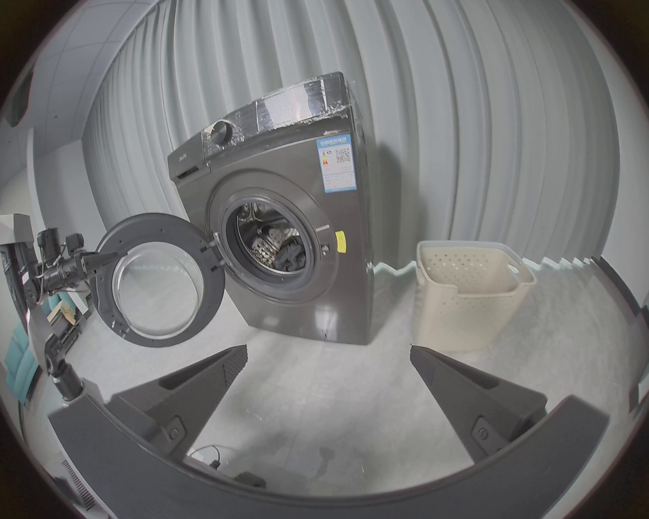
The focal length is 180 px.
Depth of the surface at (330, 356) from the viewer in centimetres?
~65.3 centimeters
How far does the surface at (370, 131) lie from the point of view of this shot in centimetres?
~69.3 centimeters
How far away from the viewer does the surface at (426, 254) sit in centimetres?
~61.5 centimeters
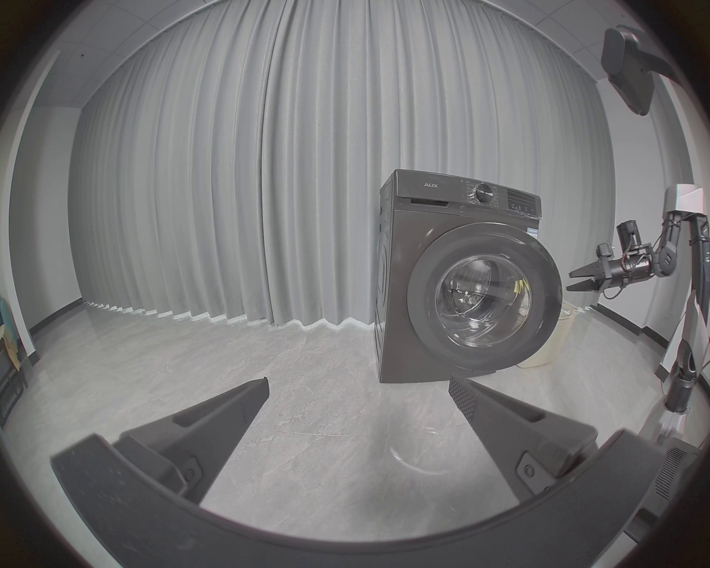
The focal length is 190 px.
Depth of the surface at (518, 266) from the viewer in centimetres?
~59.4 centimeters
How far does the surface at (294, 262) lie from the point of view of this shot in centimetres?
~114.0 centimeters
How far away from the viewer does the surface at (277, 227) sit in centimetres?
~106.5 centimeters
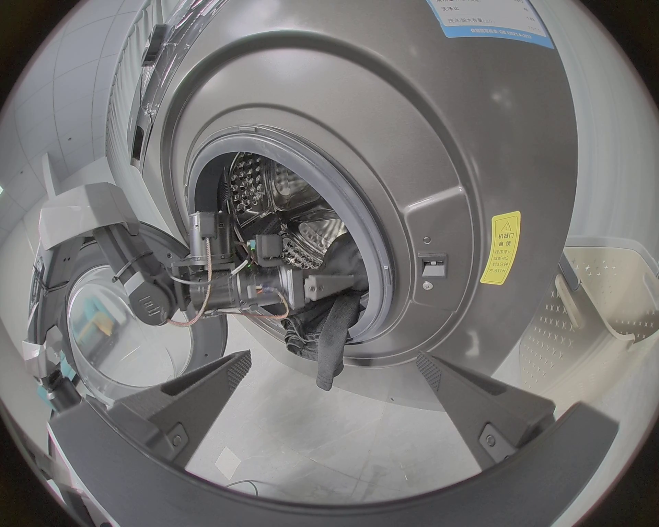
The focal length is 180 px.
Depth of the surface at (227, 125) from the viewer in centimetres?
~12.1 centimeters
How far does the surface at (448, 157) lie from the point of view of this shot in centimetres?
~7.7 centimeters
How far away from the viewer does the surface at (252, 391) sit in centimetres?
~54.2 centimeters
